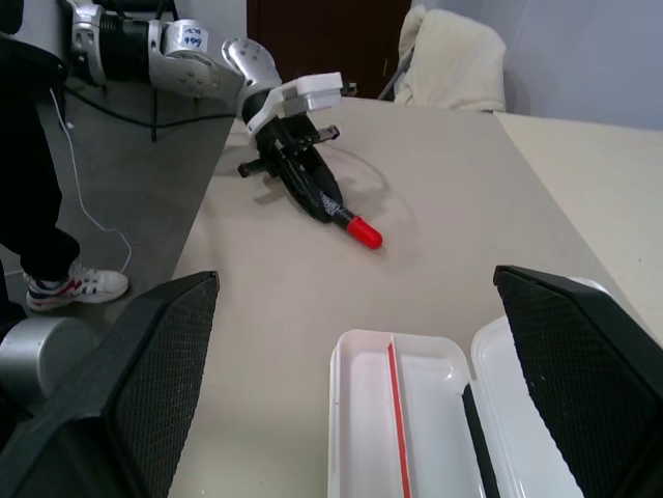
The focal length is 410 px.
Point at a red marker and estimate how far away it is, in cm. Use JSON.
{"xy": [344, 218], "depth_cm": 37.3}
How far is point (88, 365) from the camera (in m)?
0.06
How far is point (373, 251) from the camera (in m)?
0.37
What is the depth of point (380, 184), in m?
0.45
